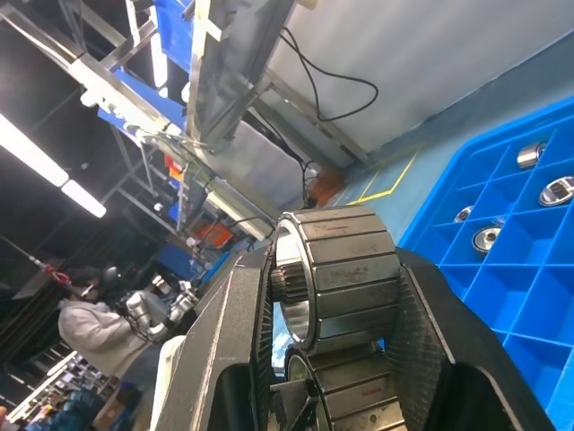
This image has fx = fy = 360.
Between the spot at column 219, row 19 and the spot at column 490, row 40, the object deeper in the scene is the spot at column 490, row 40.
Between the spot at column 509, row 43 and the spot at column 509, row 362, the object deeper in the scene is the spot at column 509, row 43.
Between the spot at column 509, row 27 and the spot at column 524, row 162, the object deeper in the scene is the spot at column 509, row 27.
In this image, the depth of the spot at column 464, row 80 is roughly 73.1 centimetres.
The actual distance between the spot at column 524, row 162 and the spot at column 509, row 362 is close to 36.8 centimetres.
